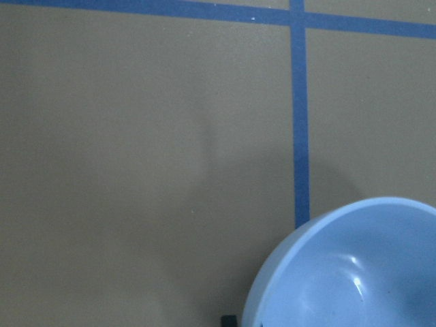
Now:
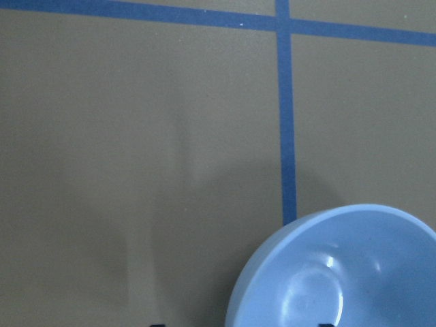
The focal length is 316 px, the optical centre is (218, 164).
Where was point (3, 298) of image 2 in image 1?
out of view
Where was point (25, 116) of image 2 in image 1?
out of view
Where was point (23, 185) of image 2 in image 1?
out of view
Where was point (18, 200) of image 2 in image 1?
out of view
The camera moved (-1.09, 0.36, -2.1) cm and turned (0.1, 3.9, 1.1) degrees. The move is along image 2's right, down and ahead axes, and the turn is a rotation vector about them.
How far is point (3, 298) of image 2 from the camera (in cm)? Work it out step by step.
Same point in image 1: out of view, so can't triangulate
Depth by eye ≈ 17.7 cm
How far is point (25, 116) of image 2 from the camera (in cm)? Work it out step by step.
Same point in image 1: out of view, so can't triangulate
Depth by eye ≈ 18.5 cm
